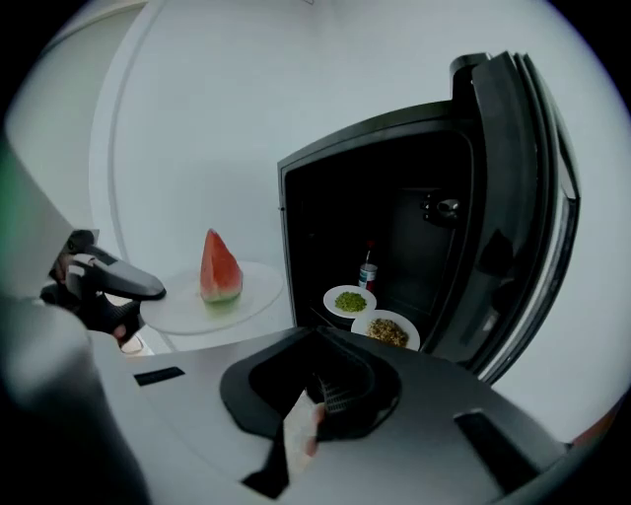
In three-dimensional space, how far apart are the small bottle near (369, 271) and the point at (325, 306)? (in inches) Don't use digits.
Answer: Eight inches
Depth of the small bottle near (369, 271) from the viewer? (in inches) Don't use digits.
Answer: Nineteen inches
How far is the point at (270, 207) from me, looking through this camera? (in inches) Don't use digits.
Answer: Twenty-four inches
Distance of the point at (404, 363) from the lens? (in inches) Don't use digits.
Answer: Two inches
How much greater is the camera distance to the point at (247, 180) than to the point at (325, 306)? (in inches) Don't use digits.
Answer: Five inches
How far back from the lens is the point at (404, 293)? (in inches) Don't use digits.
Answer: Eighteen inches
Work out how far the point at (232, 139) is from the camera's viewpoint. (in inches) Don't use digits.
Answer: Seventeen inches
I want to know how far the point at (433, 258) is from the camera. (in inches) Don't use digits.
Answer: Fourteen inches
